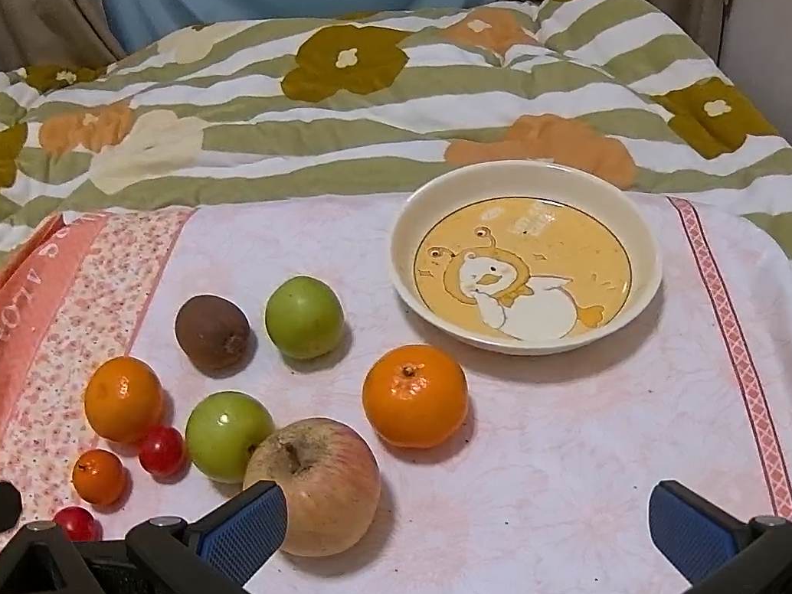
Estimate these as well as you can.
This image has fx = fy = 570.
**Question:** Which item is bigger in physical size, the orange at (415, 396) or the small mandarin at (100, 477)?
**Answer:** orange

**Question:** From what you can see, is the green apple at (303, 318) too wide to fit between fingers opened to 4.2 cm? Answer yes or no.
**Answer:** yes

**Question:** Relative to the green apple at (303, 318), where is the small mandarin at (100, 477) along the camera's left/right, up/down and forward/back axes? (Unit: centimetres) Use signs: + is right and up and forward.
**Answer:** (-12.6, -9.9, -5.1)

**Question:** To end up at the cream bowl at (643, 239), does the red-yellow apple at (312, 484) have to move farther from the camera or closer to it?
**Answer:** farther

**Question:** To reach the pink floral cloth at (569, 491), which vertical direction in the picture must the brown kiwi at (212, 332) travel?
**Answer:** down

